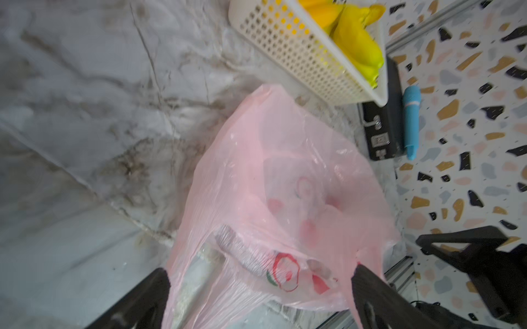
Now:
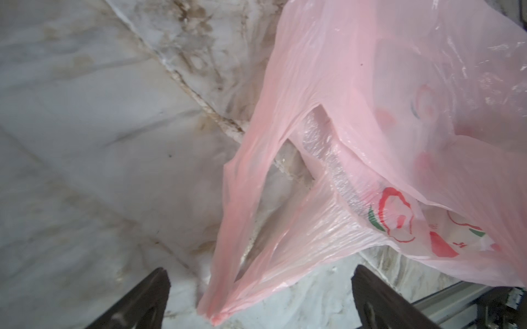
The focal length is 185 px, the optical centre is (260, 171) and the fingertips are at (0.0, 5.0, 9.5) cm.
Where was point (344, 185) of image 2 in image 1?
[248, 258]
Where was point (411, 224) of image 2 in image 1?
[298, 275]
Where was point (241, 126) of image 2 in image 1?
[170, 234]
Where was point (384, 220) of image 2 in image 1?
[277, 277]
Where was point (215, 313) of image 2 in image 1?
out of view
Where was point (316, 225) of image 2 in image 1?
[223, 298]
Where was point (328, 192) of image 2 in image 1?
[230, 274]
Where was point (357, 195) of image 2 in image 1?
[258, 263]
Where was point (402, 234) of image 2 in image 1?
[290, 284]
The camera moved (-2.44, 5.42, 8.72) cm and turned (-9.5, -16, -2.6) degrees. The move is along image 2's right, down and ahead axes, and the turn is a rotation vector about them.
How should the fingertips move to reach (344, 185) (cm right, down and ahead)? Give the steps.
Match in image 1: (248, 258)
Lens distortion: small
Without the rotation = (248, 258) rotated by (9.5, 16, 2.6) degrees = (296, 225)
Disparity in x = 296 - 344 = -48 px
Pixels from centre = 296 - 260 = 36 px
Depth = (focal length * move right - pixels from centre * move ahead) / disparity = (185 * (-2.44) - 36 * 8.72) / (-48) = (-451.4 - 313.92) / (-48) = -765.32 / (-48) = 15.9 cm
Right of the camera = (x - centre x) * depth / focal length = (344 - 260) * 15.9 / 185 = 7.2 cm
Down from the camera = (y - centre y) * depth / focal length = (185 - 171) * 15.9 / 185 = 1.2 cm
Offset = (right, down, depth) - fingertips = (7.2, 1.2, 15.9) - (0.0, 5.0, 9.5) = (7.2, -3.8, 6.4) cm
Between the fingers? no
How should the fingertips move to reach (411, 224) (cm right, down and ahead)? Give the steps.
Match in image 1: (298, 275)
Lens distortion: small
Without the rotation = (298, 275) rotated by (9.5, 16, 2.6) degrees = (347, 248)
Disparity in x = 347 - 411 = -64 px
Pixels from centre = 347 - 260 = 87 px
Depth = (focal length * move right - pixels from centre * move ahead) / disparity = (185 * (-2.44) - 87 * 8.72) / (-64) = (-451.4 - 758.64) / (-64) = -1210.04 / (-64) = 18.9 cm
Right of the camera: about 15.5 cm
Down from the camera: about 5.1 cm
Offset = (right, down, depth) - fingertips = (15.5, 5.1, 18.9) - (0.0, 5.0, 9.5) = (15.5, 0.1, 9.4) cm
Between the fingers? no
